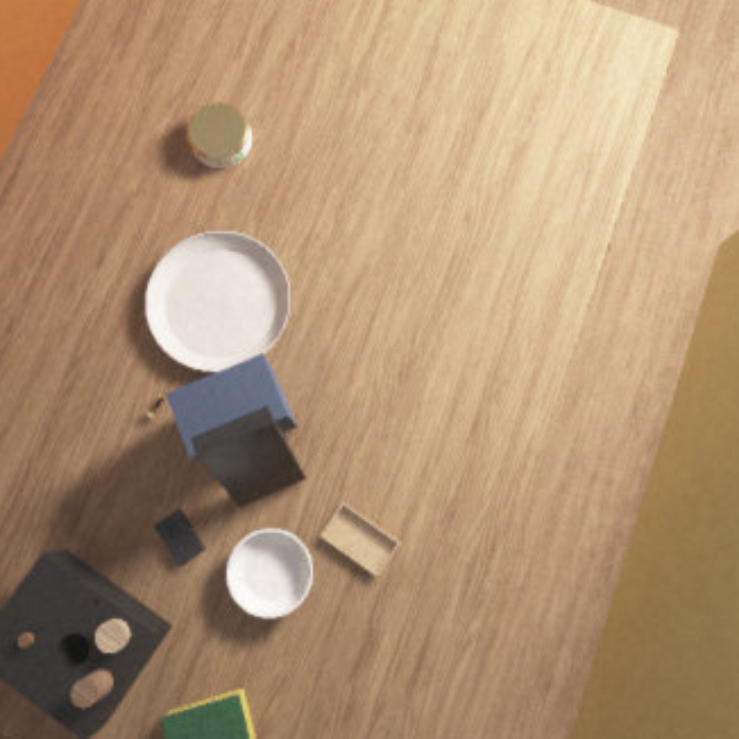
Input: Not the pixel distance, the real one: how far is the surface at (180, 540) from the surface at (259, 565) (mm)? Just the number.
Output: 104
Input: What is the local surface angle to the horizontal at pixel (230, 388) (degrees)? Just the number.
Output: 0
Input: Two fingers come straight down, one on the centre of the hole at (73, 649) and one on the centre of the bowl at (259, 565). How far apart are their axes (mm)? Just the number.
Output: 231
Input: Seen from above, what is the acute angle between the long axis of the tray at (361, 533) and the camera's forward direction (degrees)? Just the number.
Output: 55
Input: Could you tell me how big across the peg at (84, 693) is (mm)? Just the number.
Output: 29
